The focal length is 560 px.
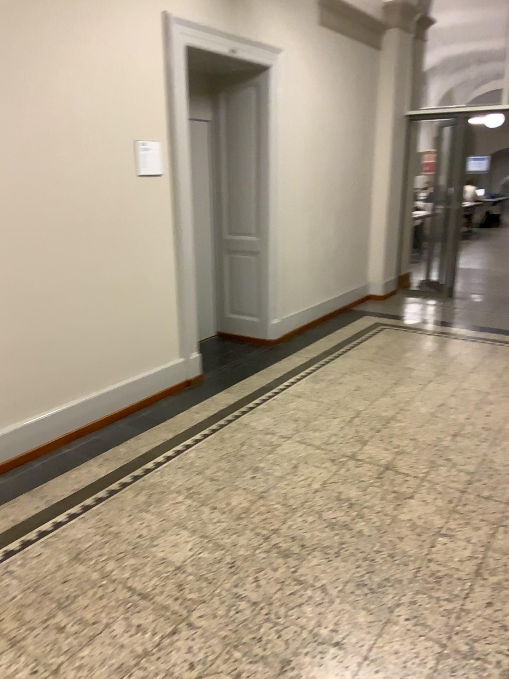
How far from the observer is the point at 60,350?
324cm

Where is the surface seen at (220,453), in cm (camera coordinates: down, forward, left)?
(69, 318, 19)

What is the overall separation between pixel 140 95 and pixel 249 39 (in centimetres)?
124

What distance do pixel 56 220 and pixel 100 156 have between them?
0.49m

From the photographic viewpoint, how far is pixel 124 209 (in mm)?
3480

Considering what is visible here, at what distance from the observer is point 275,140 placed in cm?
473

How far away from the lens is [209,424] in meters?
3.55

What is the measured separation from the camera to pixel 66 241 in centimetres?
316

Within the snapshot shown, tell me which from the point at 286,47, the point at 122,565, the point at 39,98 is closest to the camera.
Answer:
the point at 122,565

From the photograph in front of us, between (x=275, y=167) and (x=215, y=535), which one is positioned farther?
(x=275, y=167)

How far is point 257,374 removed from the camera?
173 inches

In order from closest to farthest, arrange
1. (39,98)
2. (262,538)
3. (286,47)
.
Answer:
(262,538) → (39,98) → (286,47)

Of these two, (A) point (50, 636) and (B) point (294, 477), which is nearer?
(A) point (50, 636)

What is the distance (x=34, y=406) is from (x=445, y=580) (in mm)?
2265

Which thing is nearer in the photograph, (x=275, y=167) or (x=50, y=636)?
(x=50, y=636)

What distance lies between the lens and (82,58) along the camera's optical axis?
3061 millimetres

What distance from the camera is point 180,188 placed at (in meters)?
3.91

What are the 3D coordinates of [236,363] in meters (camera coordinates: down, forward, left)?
(0.26, 4.64, 0.14)

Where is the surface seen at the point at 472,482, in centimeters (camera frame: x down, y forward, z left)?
(76, 285, -111)

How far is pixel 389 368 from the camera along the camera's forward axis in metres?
4.43

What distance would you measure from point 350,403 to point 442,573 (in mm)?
1690

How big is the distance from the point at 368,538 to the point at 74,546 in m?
1.26

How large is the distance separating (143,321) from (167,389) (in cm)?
56
